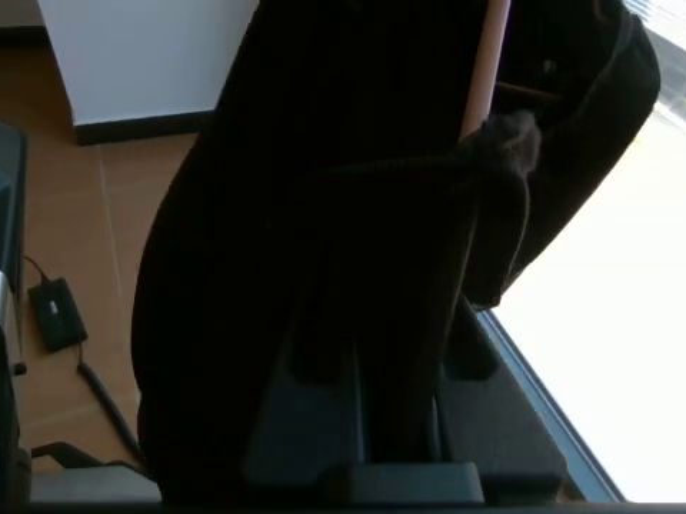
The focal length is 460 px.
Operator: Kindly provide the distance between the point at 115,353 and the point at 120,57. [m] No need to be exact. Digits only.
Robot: 1.0
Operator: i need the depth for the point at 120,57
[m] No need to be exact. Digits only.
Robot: 1.6
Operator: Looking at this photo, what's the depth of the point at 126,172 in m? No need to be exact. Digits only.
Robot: 1.7
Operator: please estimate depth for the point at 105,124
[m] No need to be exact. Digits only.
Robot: 1.7
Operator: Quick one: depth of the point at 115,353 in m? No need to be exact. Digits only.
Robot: 1.2
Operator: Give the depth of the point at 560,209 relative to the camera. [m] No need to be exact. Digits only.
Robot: 0.5
